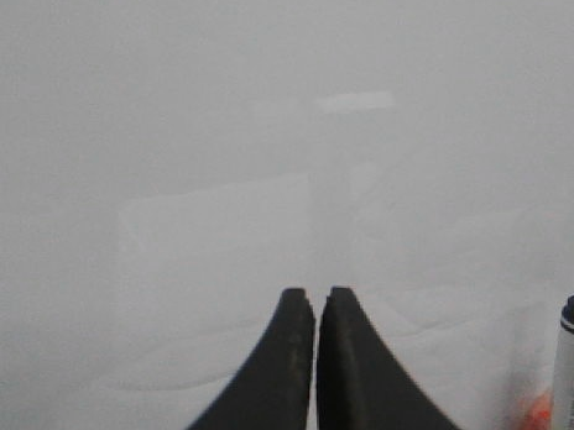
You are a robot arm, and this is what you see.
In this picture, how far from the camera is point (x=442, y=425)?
About 7.3 centimetres.
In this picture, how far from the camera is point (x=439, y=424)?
About 7.3 centimetres.
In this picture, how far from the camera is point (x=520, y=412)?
About 30.5 centimetres.
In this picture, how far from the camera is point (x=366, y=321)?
About 9.9 centimetres.
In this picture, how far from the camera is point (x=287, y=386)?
About 8.1 centimetres.
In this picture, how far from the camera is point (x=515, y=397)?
About 30.5 centimetres.
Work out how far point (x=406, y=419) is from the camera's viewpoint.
About 7.4 centimetres.
